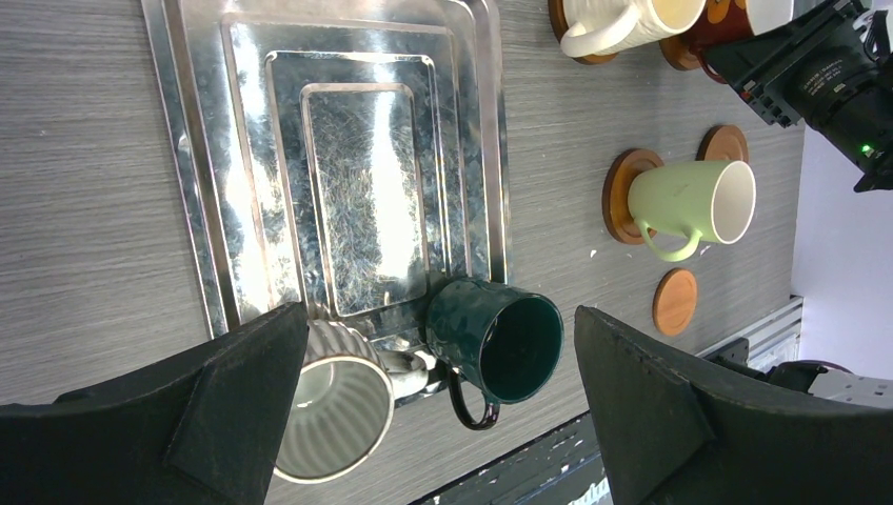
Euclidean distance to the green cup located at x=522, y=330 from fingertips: 26.7 centimetres
